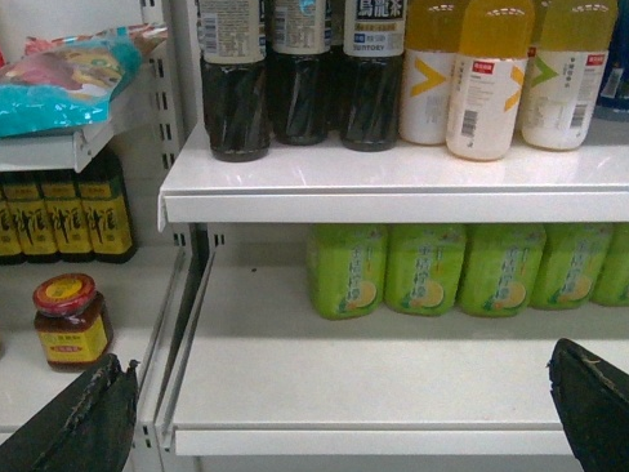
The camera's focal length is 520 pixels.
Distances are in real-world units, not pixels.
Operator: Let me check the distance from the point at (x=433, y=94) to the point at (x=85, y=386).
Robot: 53.5 centimeters.
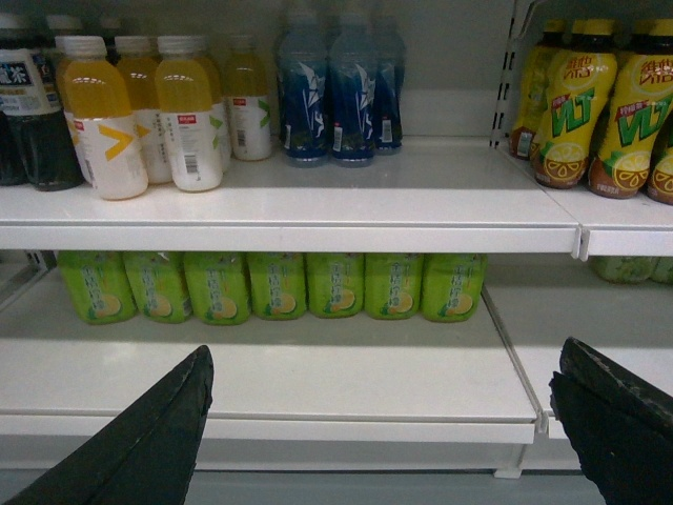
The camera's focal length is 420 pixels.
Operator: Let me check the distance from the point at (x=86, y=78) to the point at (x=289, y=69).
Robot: 25.8 centimeters.
